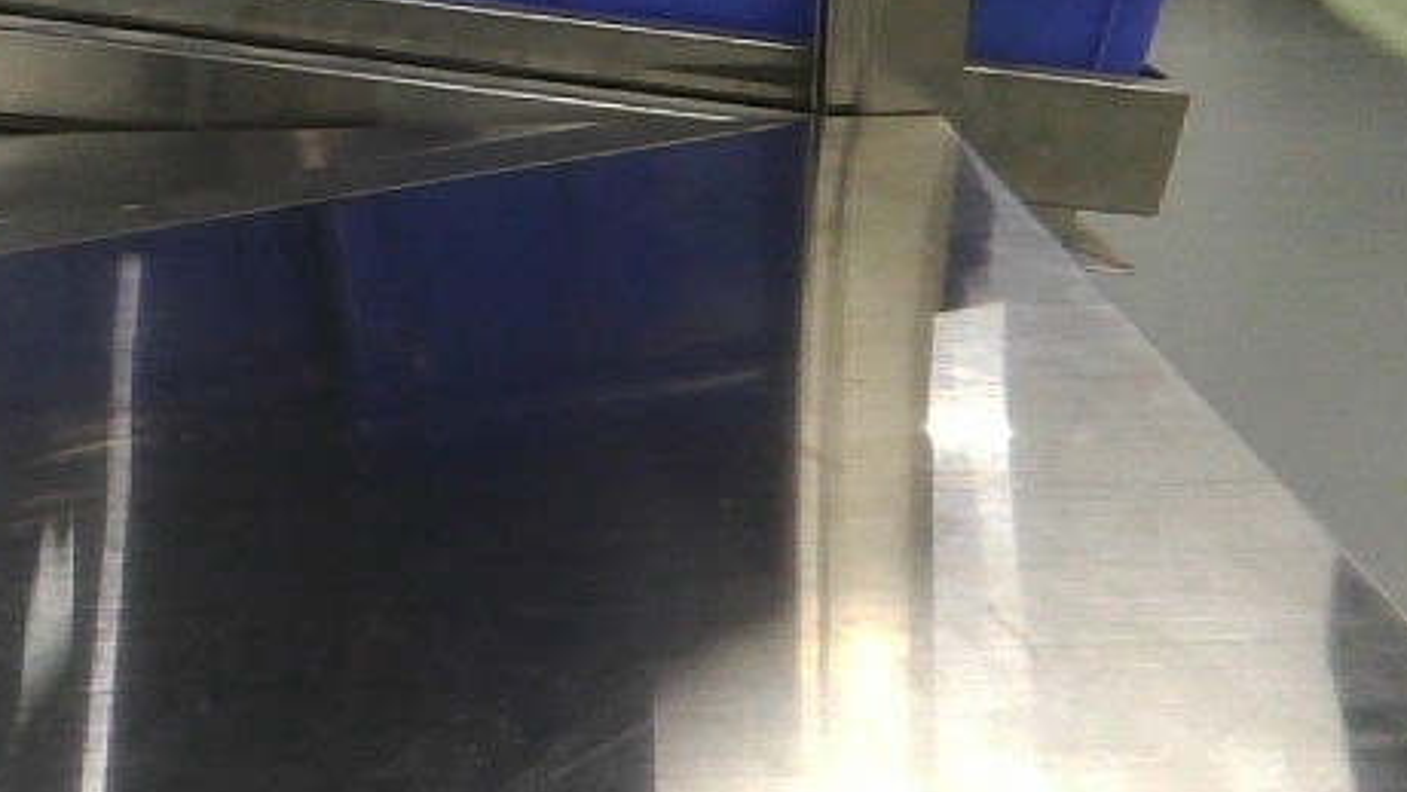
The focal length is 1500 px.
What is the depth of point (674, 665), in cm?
31.8
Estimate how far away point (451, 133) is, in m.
0.722
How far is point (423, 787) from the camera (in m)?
0.283
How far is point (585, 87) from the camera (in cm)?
75.4
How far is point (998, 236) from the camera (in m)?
0.850
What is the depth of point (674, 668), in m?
0.318
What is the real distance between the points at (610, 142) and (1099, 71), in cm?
25.8
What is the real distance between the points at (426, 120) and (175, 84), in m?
0.118
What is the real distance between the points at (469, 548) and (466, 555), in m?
0.002
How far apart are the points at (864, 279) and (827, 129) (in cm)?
7.5
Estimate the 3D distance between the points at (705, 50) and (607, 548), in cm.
44.4
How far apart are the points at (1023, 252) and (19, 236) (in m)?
0.545
